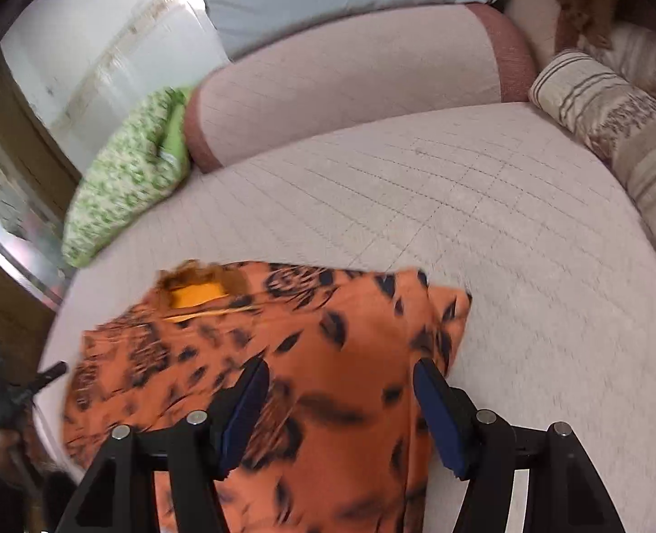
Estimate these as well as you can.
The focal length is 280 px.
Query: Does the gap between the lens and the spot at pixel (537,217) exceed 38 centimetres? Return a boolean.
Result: False
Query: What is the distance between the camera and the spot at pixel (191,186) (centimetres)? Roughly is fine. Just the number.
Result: 57
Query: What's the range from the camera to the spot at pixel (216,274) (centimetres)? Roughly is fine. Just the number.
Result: 27
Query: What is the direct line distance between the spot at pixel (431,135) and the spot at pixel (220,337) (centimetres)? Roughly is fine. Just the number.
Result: 37
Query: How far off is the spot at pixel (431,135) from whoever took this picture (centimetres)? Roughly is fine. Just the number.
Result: 35
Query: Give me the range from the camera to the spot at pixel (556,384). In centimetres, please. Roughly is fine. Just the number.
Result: 12
